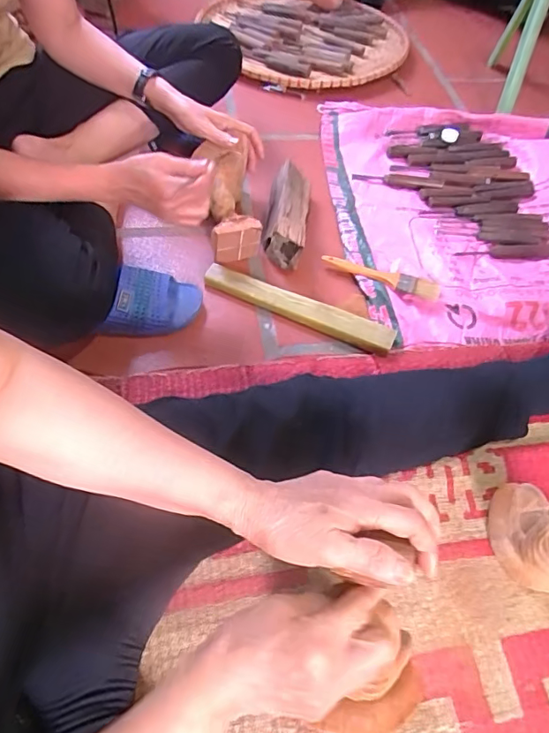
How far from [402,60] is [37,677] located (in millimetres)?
1234

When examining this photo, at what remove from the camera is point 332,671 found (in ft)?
1.013

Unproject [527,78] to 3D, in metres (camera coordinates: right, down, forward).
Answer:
(0.591, -0.674, 1.123)

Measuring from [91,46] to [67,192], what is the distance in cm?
29.0

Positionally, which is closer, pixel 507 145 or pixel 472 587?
pixel 472 587

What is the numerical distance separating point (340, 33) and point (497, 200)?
61.6 centimetres

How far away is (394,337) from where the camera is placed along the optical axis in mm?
663

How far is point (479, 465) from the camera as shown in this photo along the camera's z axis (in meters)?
0.580

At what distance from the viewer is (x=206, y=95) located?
2.741 ft

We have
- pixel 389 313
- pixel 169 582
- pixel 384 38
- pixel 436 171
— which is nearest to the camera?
pixel 169 582

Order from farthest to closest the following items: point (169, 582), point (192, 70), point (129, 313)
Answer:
point (192, 70) > point (129, 313) > point (169, 582)

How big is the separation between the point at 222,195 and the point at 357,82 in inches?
21.94

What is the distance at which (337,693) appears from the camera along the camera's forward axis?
314 mm

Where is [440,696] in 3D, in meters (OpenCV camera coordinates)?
(0.155, 0.306, 0.469)

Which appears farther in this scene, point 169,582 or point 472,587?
point 472,587

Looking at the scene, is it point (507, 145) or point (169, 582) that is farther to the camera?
point (507, 145)

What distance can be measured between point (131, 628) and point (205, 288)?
437 millimetres

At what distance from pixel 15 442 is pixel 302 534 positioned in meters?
0.199

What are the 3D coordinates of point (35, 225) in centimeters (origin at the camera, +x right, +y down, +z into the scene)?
(-28.2, -16.7, 58.5)

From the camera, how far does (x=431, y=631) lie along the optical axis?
49.7 cm

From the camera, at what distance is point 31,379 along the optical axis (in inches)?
13.38

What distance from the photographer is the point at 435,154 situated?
0.913m

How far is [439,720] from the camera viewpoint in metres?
0.457
